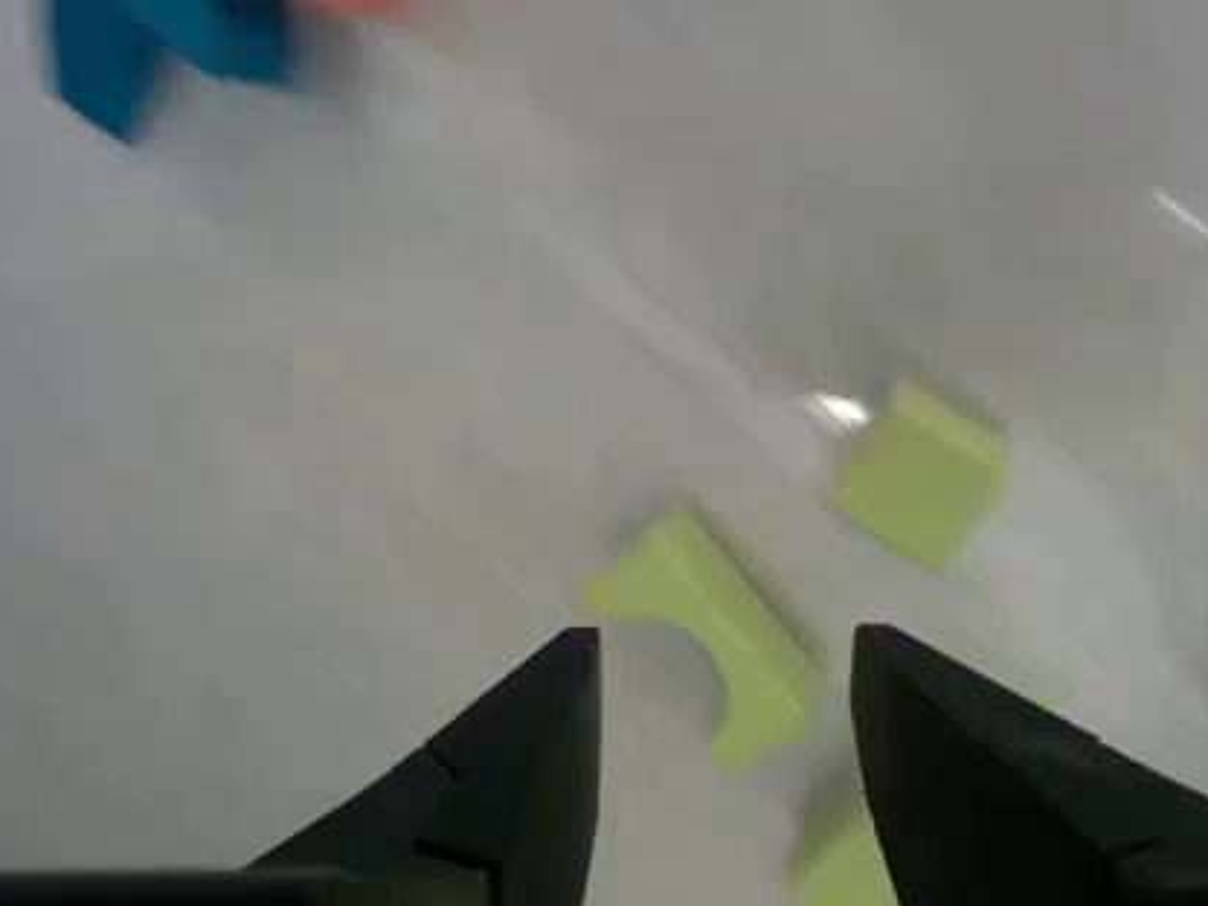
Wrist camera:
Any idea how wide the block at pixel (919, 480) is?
3.1 cm

